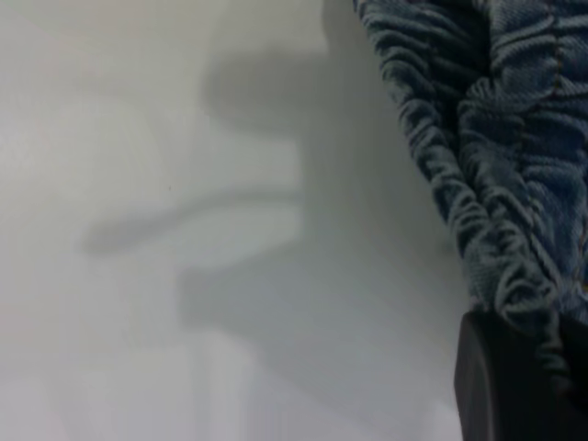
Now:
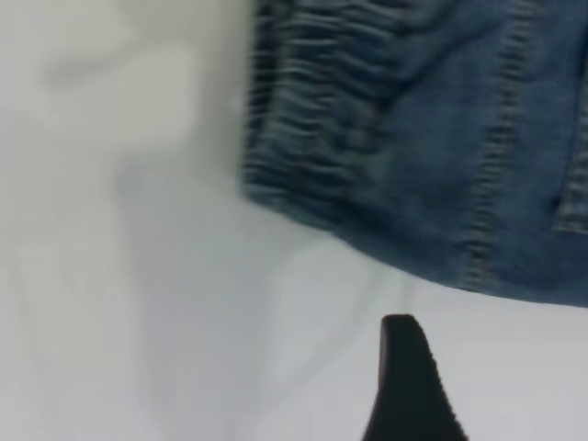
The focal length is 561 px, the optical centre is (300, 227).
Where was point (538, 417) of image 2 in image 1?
out of view
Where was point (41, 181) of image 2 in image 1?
out of view
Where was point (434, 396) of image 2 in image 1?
on the gripper
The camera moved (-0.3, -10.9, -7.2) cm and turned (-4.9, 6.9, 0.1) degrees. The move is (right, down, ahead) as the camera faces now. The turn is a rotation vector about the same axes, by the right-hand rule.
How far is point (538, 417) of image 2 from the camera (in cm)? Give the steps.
Same point in image 1: out of view, so can't triangulate
Depth by eye ≈ 29.3 cm
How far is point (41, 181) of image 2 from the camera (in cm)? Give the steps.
Same point in image 1: out of view, so can't triangulate
Depth by eye ≈ 23.4 cm
